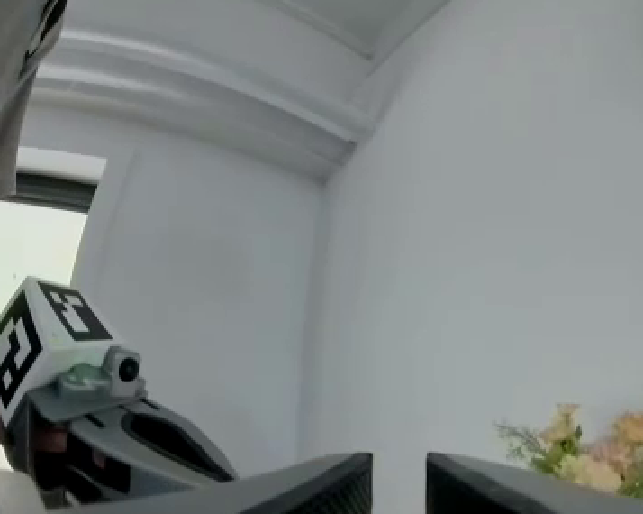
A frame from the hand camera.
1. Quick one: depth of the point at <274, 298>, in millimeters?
1343mm
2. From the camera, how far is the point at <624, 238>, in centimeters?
25.6cm
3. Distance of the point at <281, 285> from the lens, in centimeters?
137.2cm
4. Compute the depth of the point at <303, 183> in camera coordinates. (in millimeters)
1565mm
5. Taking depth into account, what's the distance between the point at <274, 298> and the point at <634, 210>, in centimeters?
132.6cm
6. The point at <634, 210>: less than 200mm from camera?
No
